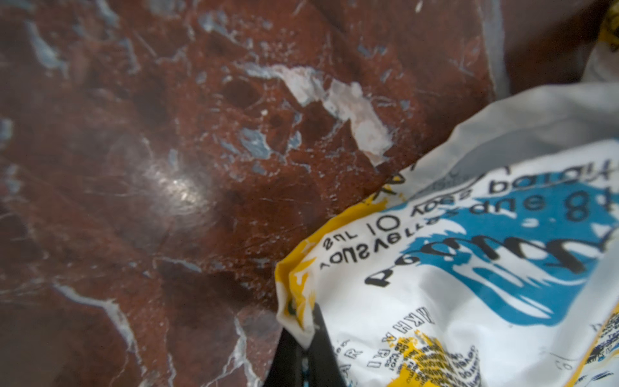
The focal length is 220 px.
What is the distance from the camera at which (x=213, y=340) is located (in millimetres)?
96

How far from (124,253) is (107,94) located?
0.160ft

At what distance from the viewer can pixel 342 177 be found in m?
0.081

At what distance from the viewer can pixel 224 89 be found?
0.215 ft

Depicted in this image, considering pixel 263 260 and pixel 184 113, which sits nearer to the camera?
pixel 184 113

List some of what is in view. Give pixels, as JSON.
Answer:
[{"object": "printed garment", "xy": [452, 268]}]

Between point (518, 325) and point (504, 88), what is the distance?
0.311ft

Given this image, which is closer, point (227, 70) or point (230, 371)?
point (227, 70)

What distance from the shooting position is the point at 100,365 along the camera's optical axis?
0.090 metres

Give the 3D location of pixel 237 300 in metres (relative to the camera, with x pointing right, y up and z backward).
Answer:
(-0.030, -0.042, -0.091)

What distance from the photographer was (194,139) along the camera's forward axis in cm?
6.9

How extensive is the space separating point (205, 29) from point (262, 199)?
0.163 ft

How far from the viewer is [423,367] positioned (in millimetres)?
102

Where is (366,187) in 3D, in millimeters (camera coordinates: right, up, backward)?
(23, 2, -85)

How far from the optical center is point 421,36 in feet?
0.231

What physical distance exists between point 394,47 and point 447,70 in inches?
0.86

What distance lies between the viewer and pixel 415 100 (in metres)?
0.077
